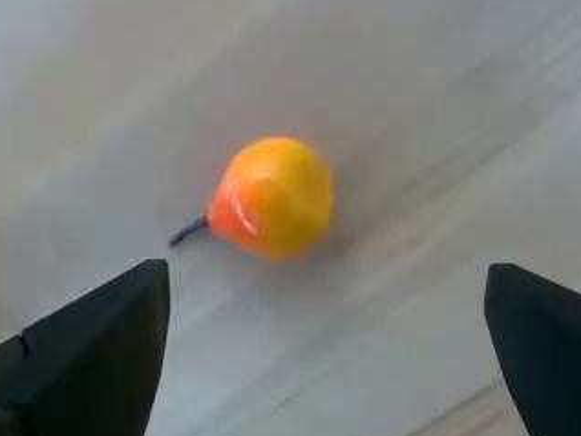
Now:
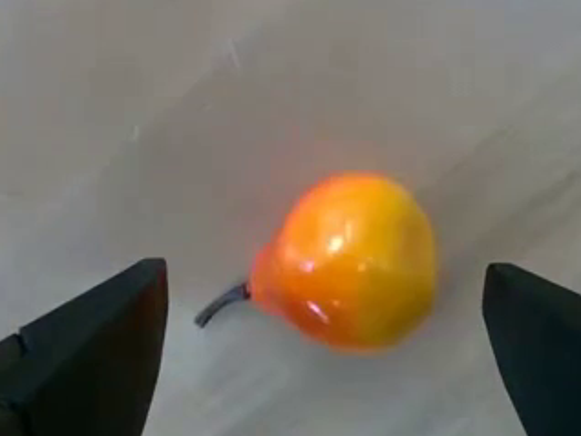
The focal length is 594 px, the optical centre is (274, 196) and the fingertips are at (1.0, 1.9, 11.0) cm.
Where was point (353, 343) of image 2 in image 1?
[270, 253]
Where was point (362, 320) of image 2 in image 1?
[278, 235]
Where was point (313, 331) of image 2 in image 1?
[244, 241]
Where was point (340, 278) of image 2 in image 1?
[264, 206]
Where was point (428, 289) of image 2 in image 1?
[323, 217]
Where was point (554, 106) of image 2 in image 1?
[430, 114]
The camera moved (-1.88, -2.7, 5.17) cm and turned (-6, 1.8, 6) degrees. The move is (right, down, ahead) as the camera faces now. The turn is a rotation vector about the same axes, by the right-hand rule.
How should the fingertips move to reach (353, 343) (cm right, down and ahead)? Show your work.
Same point in image 1: (270, 253)
Lens distortion: small
With the camera's turn undone = (270, 253) rotated by (6, -1.8, -6) degrees = (254, 192)
Disparity in y = 192 - 343 = -151 px
Pixels from centre = 192 - 196 = -4 px
Depth = (focal length × move down - pixels from centre × move ahead) / disparity = (594 × (-2.7) - (-4) × 5.17) / (-151) = (-1603.8 - (-20.68)) / (-151) = -1583.12 / (-151) = 10.5 cm
Right of the camera = (x - centre x) × depth / focal length = (353 - 274) × 10.5 / 594 = 1.4 cm
Down from the camera = (y - centre y) × depth / focal length = (343 - 196) × 10.5 / 594 = 2.6 cm
Offset = (right, down, depth) - fingertips = (1.4, 2.6, 10.5) - (1.0, 1.9, 11.0) = (0.4, 0.7, -0.5) cm
Is that point where the fingertips would close? yes
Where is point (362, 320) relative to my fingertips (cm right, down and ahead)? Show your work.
Same point in image 1: (278, 235)
Lens distortion: small
With the camera's turn undone = (278, 235) rotated by (6, -1.8, -6) degrees = (260, 173)
Disparity in y = 173 - 320 = -147 px
Pixels from centre = 173 - 196 = -23 px
Depth = (focal length × move down - pixels from centre × move ahead) / disparity = (594 × (-2.7) - (-23) × 5.17) / (-147) = (-1603.8 - (-118.91)) / (-147) = -1484.89 / (-147) = 10.1 cm
Right of the camera = (x - centre x) × depth / focal length = (362 - 274) × 10.1 / 594 = 1.5 cm
Down from the camera = (y - centre y) × depth / focal length = (320 - 196) × 10.1 / 594 = 2.1 cm
Offset = (right, down, depth) - fingertips = (1.5, 2.1, 10.1) - (1.0, 1.9, 11.0) = (0.5, 0.2, -0.9) cm
Is that point where the fingertips would close? yes
